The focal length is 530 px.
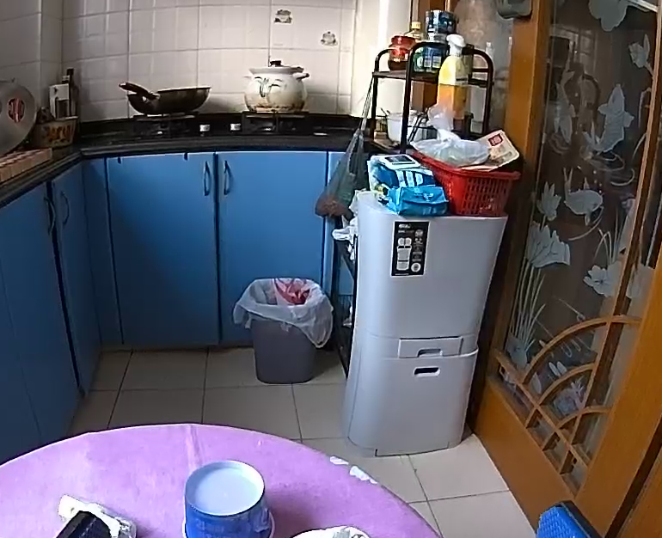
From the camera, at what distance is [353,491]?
0.482 m

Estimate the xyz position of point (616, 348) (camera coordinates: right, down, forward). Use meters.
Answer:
(0.566, 0.138, 0.926)

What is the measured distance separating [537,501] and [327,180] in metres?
1.186

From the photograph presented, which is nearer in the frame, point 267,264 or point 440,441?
point 440,441

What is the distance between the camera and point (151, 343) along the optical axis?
1851 mm

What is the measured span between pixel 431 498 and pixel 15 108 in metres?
1.740

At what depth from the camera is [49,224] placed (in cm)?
129.8

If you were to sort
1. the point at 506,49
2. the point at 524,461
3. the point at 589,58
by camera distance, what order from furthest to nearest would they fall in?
1. the point at 506,49
2. the point at 524,461
3. the point at 589,58

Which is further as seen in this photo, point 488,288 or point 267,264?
point 267,264

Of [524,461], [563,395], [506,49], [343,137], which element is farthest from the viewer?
[343,137]

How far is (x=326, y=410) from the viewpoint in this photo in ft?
5.273

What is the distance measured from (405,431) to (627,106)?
100.7cm

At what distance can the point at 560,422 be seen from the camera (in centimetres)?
108.4

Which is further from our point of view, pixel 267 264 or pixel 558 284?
pixel 267 264

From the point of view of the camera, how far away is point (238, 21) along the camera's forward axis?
6.563 feet

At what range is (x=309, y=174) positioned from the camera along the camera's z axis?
68.89 inches

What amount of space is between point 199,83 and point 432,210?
1.344m

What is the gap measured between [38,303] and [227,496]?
104.4cm

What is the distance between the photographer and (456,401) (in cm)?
139.9

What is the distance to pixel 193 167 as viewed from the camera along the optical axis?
1.668m

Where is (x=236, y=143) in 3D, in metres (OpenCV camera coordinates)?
(-0.304, -0.420, 1.685)

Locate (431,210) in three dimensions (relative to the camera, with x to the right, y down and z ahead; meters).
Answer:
(0.222, -0.133, 1.160)

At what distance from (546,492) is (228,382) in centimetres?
107.8
